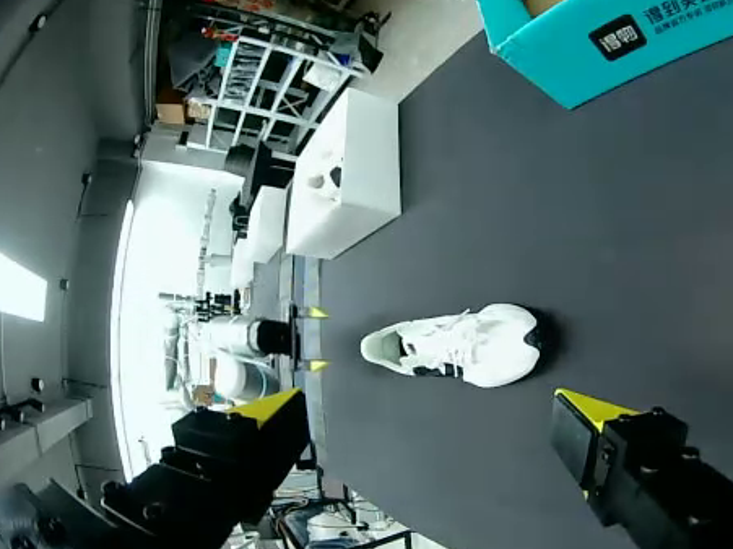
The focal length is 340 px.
Prompt: Let me know the depth of the spot at x=572, y=233.
Response: It's 35 centimetres away.

Prompt: What's the camera depth reading for the spot at x=340, y=311?
Response: Maybe 94 centimetres.

Prompt: Not the pixel distance, the real one: how far is the spot at x=506, y=444 from the spot at x=572, y=233?
Response: Looks like 30 centimetres.

Prompt: Check: the spot at x=190, y=36 nearer than 450 centimetres to camera? Write 1 for yes and 0 for no.
Response: 1

Prompt: The spot at x=199, y=203 or the spot at x=273, y=176: which one is farther away from the camera?
Response: The spot at x=199, y=203 is further.

Prompt: Let me know the depth of the spot at x=506, y=444.
Response: Close to 41 centimetres.

Prompt: Straight-line distance, the spot at x=190, y=36 to the spot at x=278, y=366?
Response: approx 323 centimetres

